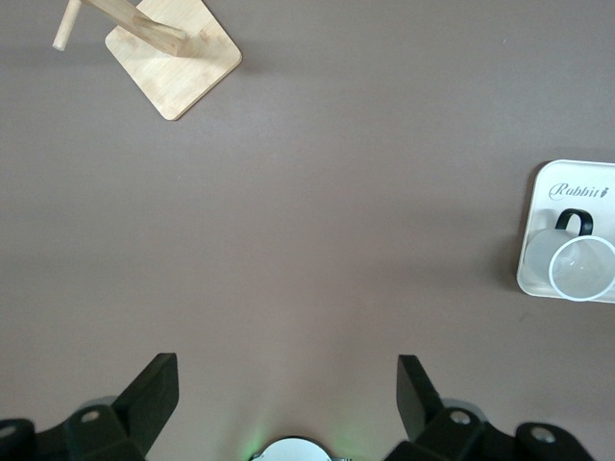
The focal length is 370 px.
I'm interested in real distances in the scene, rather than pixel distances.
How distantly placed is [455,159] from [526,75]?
15.8 cm

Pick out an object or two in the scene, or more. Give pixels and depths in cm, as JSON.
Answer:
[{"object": "cup", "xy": [578, 267], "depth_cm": 57.4}, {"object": "tray", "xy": [540, 206], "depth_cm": 58.6}]

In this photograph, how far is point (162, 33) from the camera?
18.72 inches

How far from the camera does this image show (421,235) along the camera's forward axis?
613mm

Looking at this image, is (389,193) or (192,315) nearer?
(389,193)

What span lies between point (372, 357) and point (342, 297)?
0.125 m

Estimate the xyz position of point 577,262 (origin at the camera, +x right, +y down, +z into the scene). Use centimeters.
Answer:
(42.2, 4.4, 58.5)

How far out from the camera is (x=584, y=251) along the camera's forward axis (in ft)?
1.845

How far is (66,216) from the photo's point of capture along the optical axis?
0.652 m

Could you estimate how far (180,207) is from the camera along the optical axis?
634 millimetres

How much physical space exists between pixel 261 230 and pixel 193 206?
123mm

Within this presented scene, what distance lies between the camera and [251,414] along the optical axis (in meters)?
0.700

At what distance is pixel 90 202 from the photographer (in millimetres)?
644

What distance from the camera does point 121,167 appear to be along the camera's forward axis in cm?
62.8

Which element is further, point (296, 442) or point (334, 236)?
point (296, 442)

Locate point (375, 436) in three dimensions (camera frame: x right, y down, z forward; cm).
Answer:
(12.1, 37.6, 69.0)

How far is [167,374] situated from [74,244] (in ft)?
2.086

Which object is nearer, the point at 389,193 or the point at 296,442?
the point at 389,193
